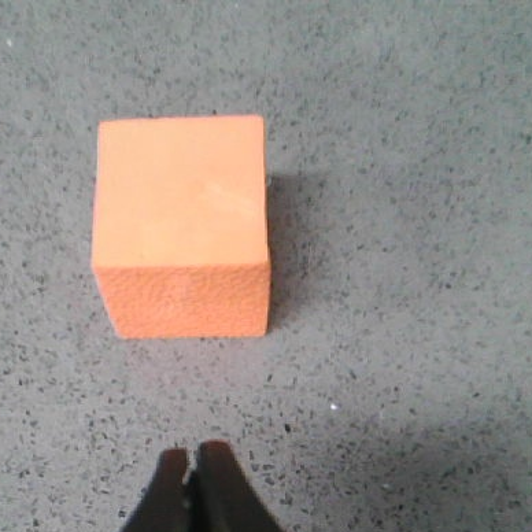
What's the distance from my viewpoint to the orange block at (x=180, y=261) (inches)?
about 9 in
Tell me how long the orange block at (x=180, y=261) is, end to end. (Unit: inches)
about 3 in
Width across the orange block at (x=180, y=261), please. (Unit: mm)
about 58 mm
